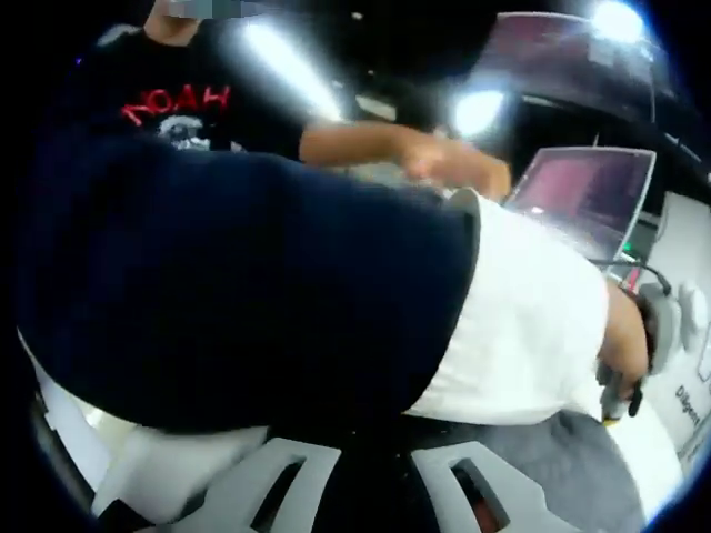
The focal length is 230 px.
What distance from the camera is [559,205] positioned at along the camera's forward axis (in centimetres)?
30.1

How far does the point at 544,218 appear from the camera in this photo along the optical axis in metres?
0.330

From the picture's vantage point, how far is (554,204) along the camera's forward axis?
0.313 metres

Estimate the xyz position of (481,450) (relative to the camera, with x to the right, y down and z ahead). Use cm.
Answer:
(3.6, 5.6, 5.4)

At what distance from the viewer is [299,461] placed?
52 millimetres

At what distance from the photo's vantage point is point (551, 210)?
318mm

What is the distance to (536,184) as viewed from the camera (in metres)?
0.389

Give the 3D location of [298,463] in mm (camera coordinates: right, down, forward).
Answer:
(-22, 58, 53)

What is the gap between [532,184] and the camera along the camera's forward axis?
40.0 centimetres

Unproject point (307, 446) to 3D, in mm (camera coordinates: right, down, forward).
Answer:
(-19, 53, 56)

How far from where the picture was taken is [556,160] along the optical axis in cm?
33.9

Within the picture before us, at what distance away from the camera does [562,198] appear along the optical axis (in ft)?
0.975
